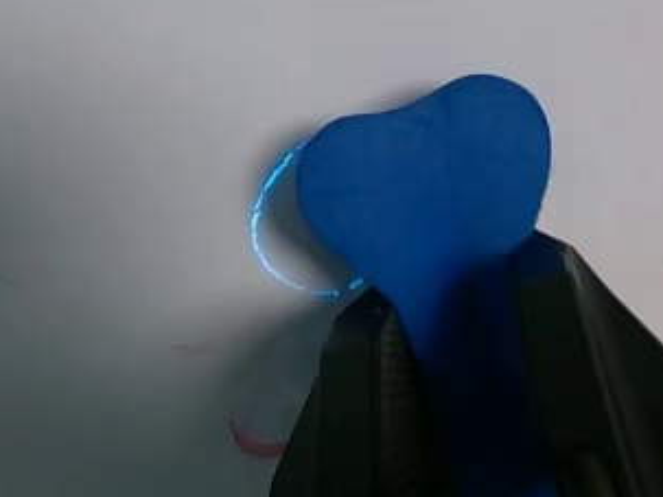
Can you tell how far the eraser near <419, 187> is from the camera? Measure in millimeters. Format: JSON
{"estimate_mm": 127}

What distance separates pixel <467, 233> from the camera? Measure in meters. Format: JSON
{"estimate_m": 0.126}

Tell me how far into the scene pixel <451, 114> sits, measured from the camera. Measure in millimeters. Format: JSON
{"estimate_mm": 127}

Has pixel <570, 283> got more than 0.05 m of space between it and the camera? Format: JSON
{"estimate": true}

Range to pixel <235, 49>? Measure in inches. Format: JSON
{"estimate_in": 5.8}

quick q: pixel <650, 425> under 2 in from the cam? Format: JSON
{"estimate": false}

